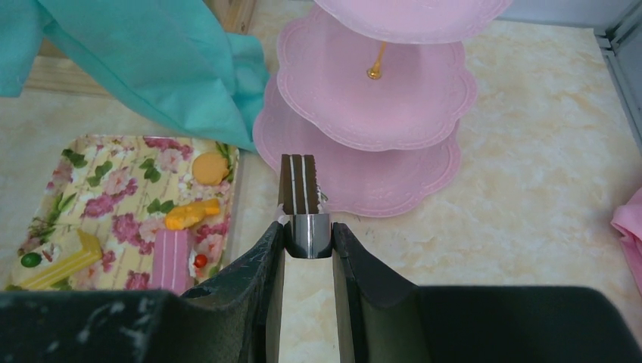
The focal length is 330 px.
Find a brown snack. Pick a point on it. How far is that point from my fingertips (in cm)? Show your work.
Where the fingertips would meet: pixel (312, 228), depth ≈ 14.9 cm
Brown snack: pixel (210, 165), depth ≈ 38.2 cm
Forward = object depth - fingertip depth = 38.2 - 14.9 = 23.3 cm
Right of the fingertips ≈ -12.5 cm
Down from the fingertips ≈ -4.1 cm
Distance = √(forward² + right² + down²) = √(23.3² + (-12.5)² + (-4.1)²) = 26.8 cm
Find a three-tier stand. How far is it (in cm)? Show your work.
Position in the image: (371, 91)
Edges: (279, 61), (459, 117)
Size in the image = √((459 - 279)² + (117 - 61)²) = 189 px
True size ≈ 18.2 cm
Distance = focal length · true size / size in the image = 330 · 18.2 / 189 = 31.8 cm
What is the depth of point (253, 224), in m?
0.37
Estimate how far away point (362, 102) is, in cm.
31.9
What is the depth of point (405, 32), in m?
0.22
